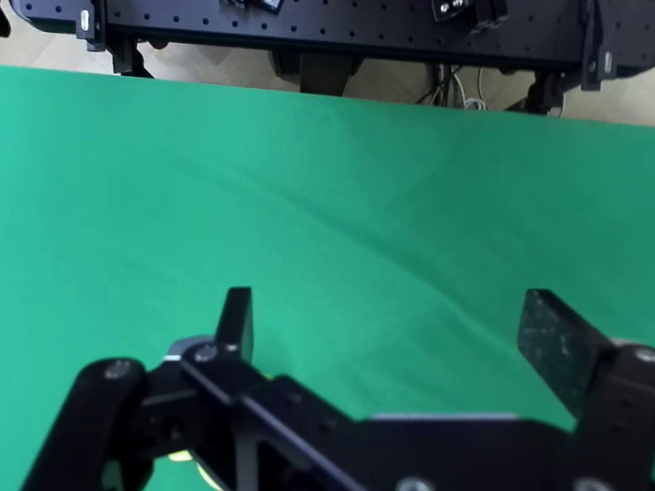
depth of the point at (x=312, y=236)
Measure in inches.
20.6 inches
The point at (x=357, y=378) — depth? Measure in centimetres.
53.5 centimetres
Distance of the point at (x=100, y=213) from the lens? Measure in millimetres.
508 millimetres
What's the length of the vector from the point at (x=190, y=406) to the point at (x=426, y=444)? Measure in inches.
2.1 inches
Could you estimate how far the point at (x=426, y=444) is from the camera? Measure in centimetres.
9.0 centimetres
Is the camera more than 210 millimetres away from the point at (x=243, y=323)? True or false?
False
